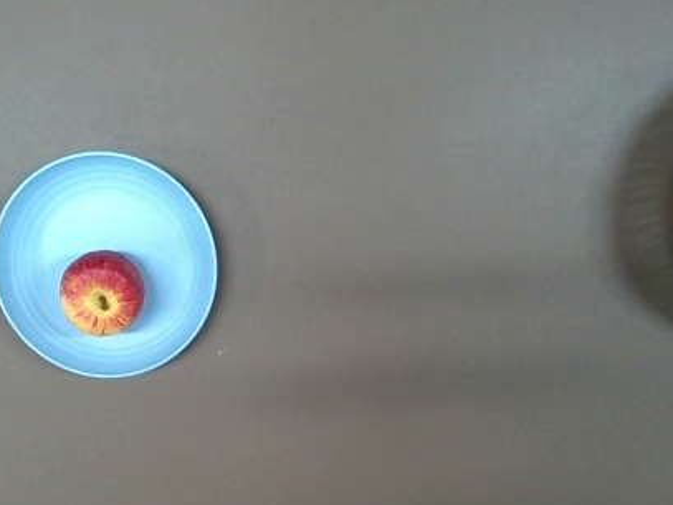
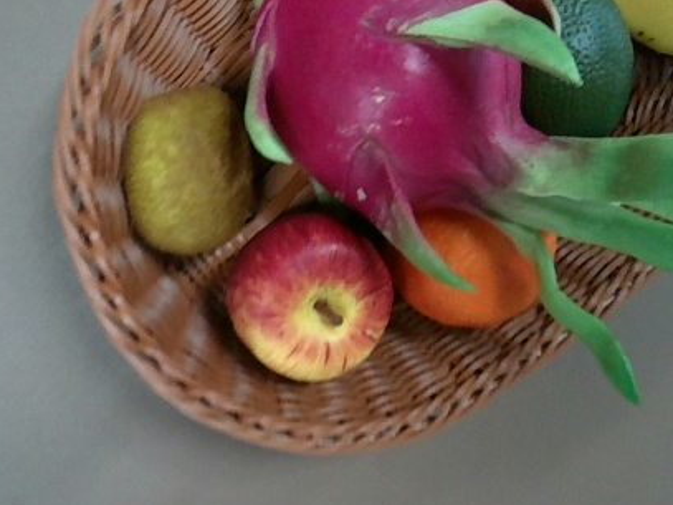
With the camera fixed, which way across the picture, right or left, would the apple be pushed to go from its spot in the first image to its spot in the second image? Right.
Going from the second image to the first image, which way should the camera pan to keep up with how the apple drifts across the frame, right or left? Left.
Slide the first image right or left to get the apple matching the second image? Right.
